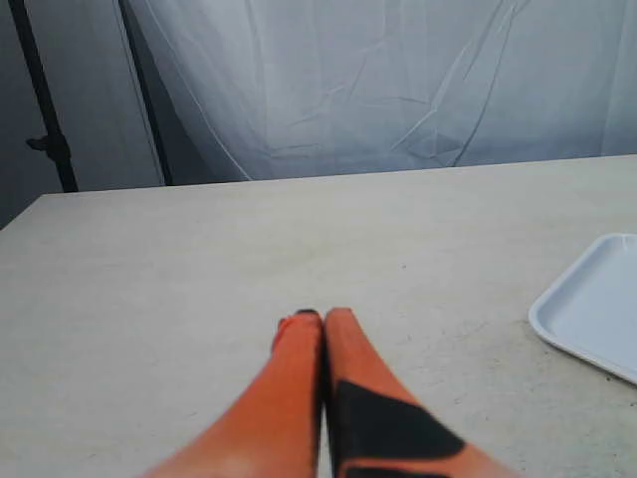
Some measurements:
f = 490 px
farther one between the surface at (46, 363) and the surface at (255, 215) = the surface at (255, 215)
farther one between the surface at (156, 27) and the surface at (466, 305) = the surface at (156, 27)
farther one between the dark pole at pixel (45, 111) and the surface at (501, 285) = the dark pole at pixel (45, 111)
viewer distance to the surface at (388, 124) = 788 mm
